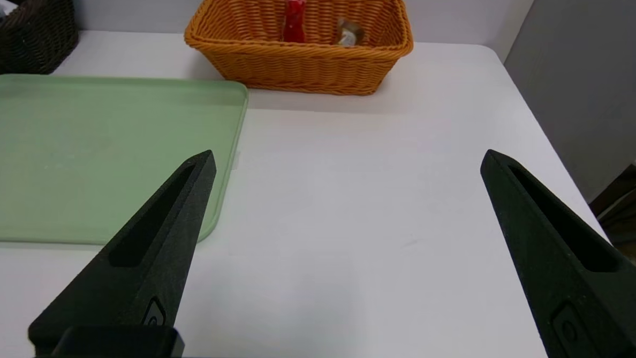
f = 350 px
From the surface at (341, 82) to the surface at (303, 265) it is 264 mm.
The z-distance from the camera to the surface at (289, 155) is 413 mm.
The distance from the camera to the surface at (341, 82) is 474 mm.
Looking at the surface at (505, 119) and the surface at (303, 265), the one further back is the surface at (505, 119).
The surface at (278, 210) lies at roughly 363 mm from the camera.
